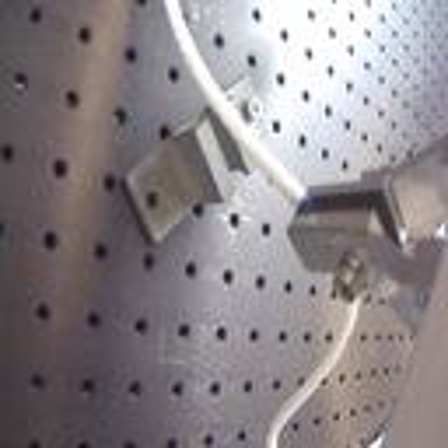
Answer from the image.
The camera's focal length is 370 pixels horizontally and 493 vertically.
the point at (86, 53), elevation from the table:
0 mm
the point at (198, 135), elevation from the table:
29 mm
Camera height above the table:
170 mm
